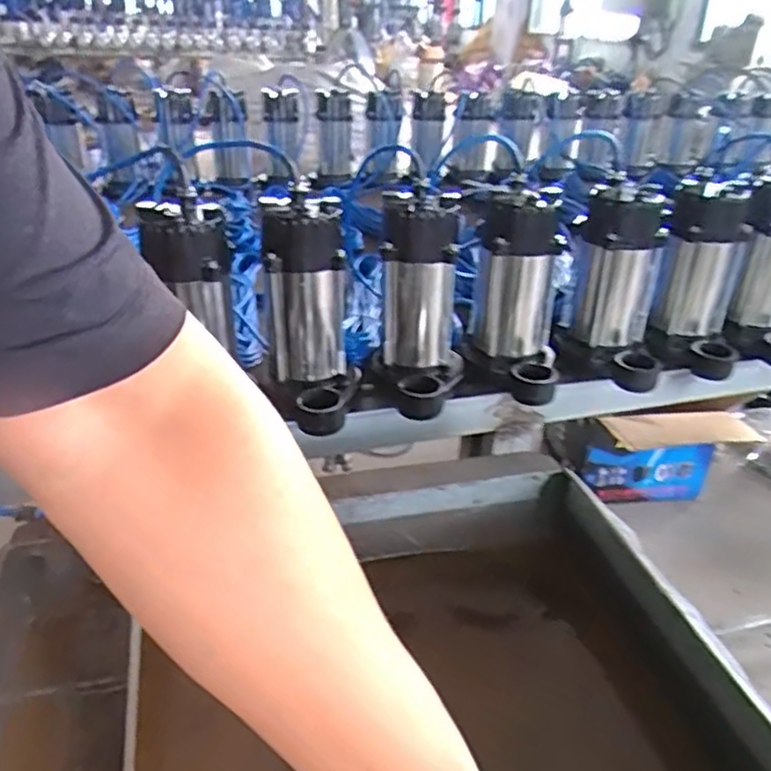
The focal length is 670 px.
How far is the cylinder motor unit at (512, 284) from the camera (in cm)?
82.0
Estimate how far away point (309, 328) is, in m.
0.743
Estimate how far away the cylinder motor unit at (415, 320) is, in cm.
78.5
